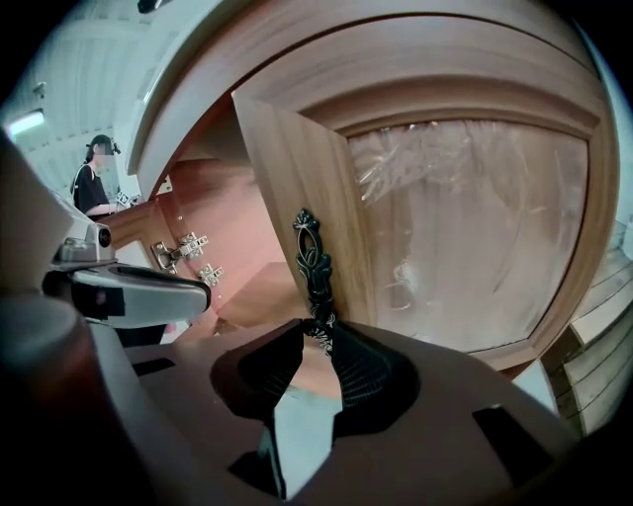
Q1. what depth is the point at <255, 294> at
In centimetres, please.
A1. 32.4

Q2. am i right that the point at <238, 215> is further from camera than the point at <202, 193>
(yes/no)
A2. Yes.

Q3. From the camera, how far is the point at <190, 267>? In centimetres, please.
A3. 24.2

